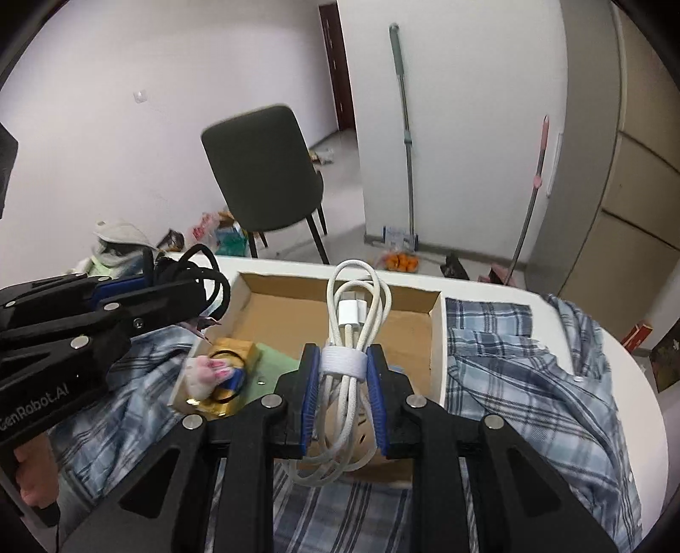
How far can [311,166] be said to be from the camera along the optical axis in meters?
1.00

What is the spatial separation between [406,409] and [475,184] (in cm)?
123.9

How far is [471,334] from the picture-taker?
0.26 meters

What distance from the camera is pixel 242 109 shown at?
1.83 meters

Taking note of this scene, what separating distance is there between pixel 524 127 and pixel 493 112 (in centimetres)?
15.2

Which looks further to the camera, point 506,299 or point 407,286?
point 506,299

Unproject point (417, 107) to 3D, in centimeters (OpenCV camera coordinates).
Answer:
(33.0, -74.5, 88.3)

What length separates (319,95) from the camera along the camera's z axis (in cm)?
284.5

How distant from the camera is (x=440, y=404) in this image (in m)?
0.17

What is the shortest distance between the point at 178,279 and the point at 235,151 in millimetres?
852

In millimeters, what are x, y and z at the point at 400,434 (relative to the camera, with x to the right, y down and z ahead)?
(18, 45, 67)

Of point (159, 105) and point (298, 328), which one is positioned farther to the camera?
point (159, 105)

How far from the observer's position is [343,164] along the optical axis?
254.8cm

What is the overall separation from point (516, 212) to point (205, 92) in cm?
223.8

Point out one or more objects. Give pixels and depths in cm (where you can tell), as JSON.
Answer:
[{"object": "bundled white charging cable", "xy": [353, 306]}, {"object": "open cardboard box", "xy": [425, 323], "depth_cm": 26.7}, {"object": "white desk", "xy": [489, 289], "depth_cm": 30.1}, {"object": "rumpled blue plaid shirt", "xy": [531, 374], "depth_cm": 19.0}]

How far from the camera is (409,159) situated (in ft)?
3.48

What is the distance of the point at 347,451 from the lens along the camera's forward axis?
0.330 ft

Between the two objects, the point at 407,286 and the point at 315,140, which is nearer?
the point at 407,286
